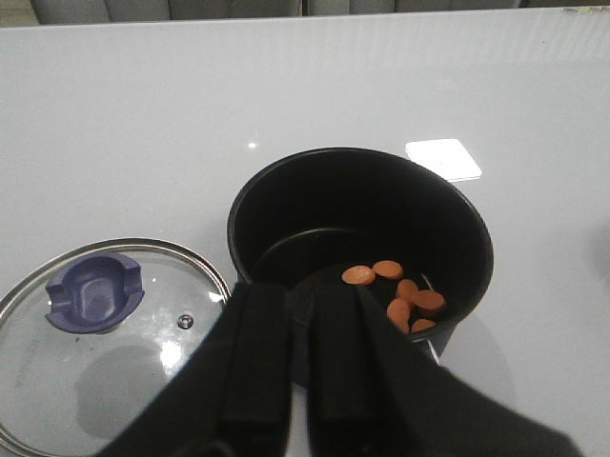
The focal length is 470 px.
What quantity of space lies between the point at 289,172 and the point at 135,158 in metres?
0.203

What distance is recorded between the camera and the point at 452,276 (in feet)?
1.104

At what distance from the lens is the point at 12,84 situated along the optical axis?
0.572 metres

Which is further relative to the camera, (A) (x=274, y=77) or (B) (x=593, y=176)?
(A) (x=274, y=77)

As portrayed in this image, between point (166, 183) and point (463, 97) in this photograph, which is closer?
point (166, 183)

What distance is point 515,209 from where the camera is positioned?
18.22 inches

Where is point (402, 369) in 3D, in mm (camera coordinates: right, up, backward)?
(16, -27, -80)

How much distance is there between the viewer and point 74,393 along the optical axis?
0.311 metres

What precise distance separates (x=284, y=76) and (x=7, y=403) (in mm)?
471

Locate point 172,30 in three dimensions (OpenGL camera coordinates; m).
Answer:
(-0.197, 0.265, -0.704)

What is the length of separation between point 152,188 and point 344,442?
0.406 m

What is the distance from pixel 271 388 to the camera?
80mm

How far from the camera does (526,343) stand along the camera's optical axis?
0.354 metres

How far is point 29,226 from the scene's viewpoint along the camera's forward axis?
0.411 meters

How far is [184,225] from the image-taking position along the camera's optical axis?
0.420 m

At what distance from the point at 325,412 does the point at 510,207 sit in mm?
434

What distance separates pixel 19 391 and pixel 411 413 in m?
0.326

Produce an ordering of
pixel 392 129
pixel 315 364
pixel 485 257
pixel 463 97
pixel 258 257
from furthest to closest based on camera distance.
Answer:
pixel 463 97, pixel 392 129, pixel 258 257, pixel 485 257, pixel 315 364

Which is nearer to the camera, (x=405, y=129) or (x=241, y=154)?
(x=241, y=154)

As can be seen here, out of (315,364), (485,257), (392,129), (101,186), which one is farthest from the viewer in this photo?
(392,129)

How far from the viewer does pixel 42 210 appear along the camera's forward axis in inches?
16.72

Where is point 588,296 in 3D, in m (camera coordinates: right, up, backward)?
(0.233, -0.072, -0.390)

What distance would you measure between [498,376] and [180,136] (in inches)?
15.13
